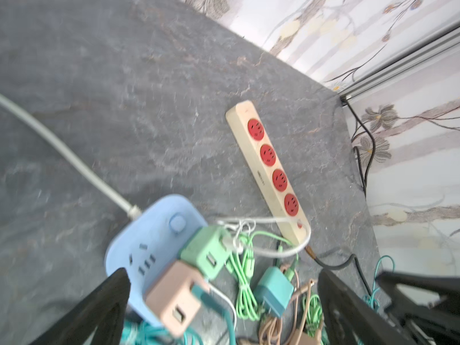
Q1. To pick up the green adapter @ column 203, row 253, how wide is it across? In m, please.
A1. 0.038 m

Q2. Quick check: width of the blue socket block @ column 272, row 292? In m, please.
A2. 0.048 m

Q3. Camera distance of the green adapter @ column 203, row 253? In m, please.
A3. 0.163 m

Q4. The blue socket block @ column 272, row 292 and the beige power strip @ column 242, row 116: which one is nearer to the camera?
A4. the blue socket block

